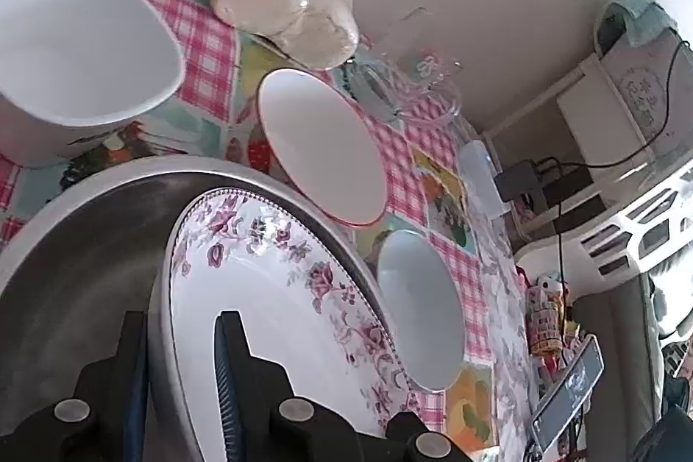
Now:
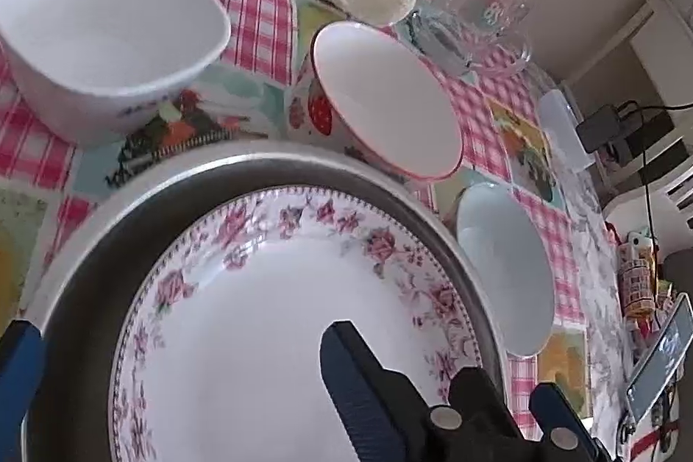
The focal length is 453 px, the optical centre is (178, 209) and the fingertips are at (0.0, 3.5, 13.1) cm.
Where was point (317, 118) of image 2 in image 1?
[256, 161]
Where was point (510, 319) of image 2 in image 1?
[419, 354]
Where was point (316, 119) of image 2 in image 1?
[254, 161]
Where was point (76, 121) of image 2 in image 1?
[26, 144]
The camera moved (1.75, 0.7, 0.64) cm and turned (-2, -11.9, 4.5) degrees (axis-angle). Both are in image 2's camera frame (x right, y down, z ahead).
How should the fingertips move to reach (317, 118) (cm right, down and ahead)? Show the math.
Match in image 1: (256, 161)
Lens distortion: too large to triangulate
Depth ≈ 22.2 cm
Right of the camera ≈ 7.2 cm
Down from the camera ≈ -4.7 cm
From the fingertips = (right, down, depth) - fingertips = (7.2, -4.7, 22.2) - (0.0, 3.5, 13.1) = (7.2, -8.2, 9.1) cm
Between the fingers? no
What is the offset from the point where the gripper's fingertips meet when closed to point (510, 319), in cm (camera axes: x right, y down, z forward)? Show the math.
Match in image 1: (419, 354)
Lens distortion: too large to triangulate
Depth ≈ 22.9 cm
Right of the camera ≈ 21.5 cm
Down from the camera ≈ 7.2 cm
From the fingertips = (right, down, depth) - fingertips = (21.5, 7.2, 22.9) - (0.0, 3.5, 13.1) = (21.5, 3.7, 9.8) cm
Between the fingers? no
